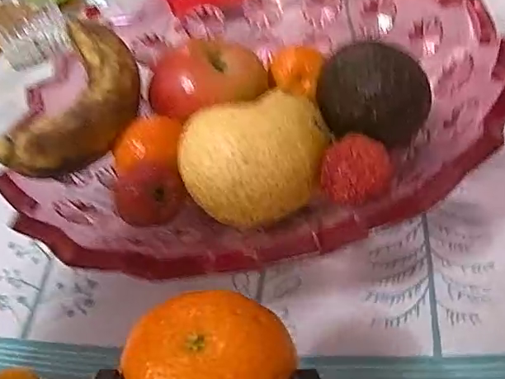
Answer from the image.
[request] How far from the camera would you say the yellow pear is?
[reply] The camera is 211 millimeters from the yellow pear.
[request] Would you mind estimating how wide the yellow pear is?
[reply] About 69 millimeters, judging by the image.
[request] Compare the fruit bowl with the red fruit at (358, 168): which one is closer to the camera?
[reply] The red fruit is the nearer one.
